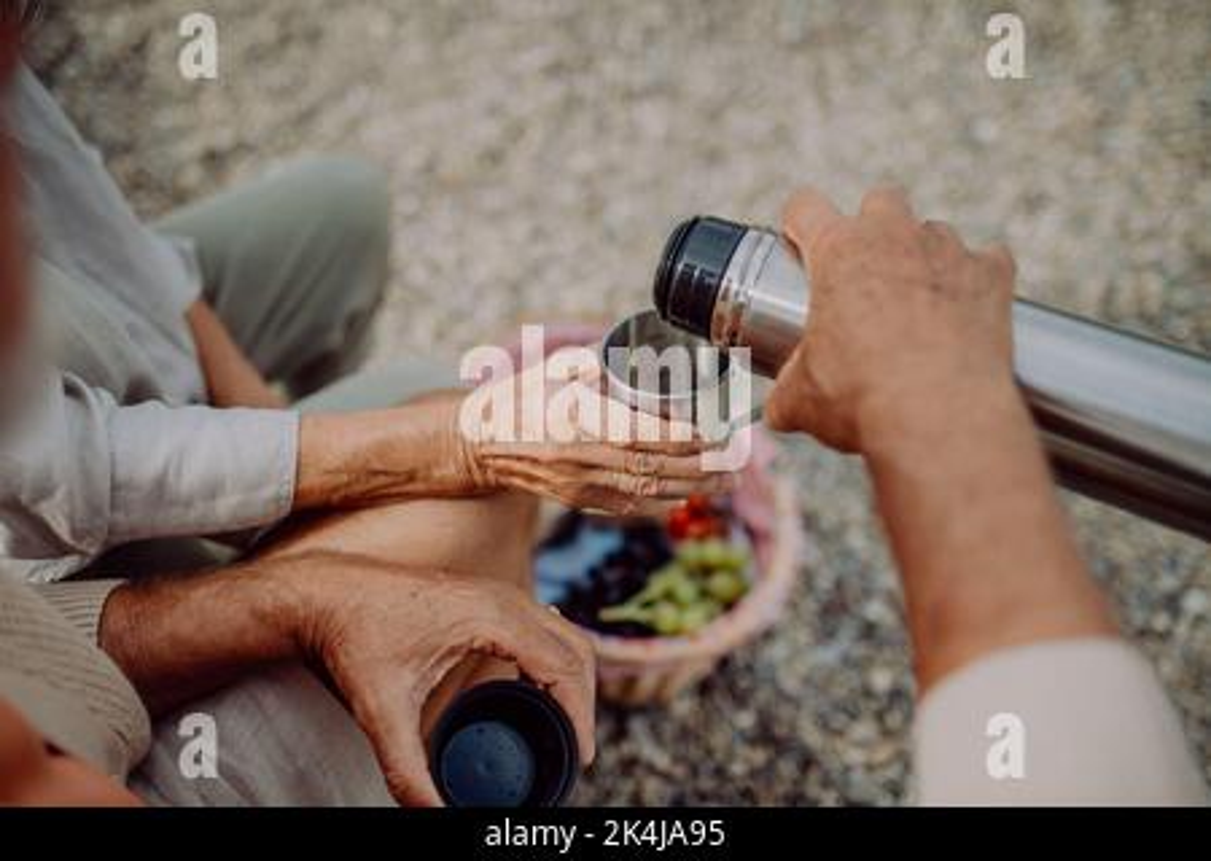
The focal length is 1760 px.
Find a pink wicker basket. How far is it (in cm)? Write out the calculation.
Location: (719, 636)
Opposite edges: (614, 703), (800, 539)
Size in the image = √((800 - 614)² + (703 - 539)²) = 248 px
Real size ≈ 18.5 cm
Depth = focal length · real size / size in the image = 1760 · 18.5 / 248 = 131.3 cm
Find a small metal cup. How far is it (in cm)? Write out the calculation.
Location: (666, 372)
Opposite edges: (606, 334), (727, 413)
Size in the image = √((727 - 606)² + (413 - 334)²) = 145 px
Real size ≈ 7.9 cm
Depth = focal length · real size / size in the image = 1760 · 7.9 / 145 = 95.9 cm
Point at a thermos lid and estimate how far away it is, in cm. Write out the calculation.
Location: (504, 749)
Opposite edges: (431, 749), (577, 752)
Size in the image = √((577 - 431)² + (752 - 749)²) = 146 px
Real size ≈ 8.1 cm
Depth = focal length · real size / size in the image = 1760 · 8.1 / 146 = 97.6 cm
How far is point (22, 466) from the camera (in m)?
0.979
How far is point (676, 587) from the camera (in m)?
1.369
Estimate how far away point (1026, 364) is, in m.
0.831
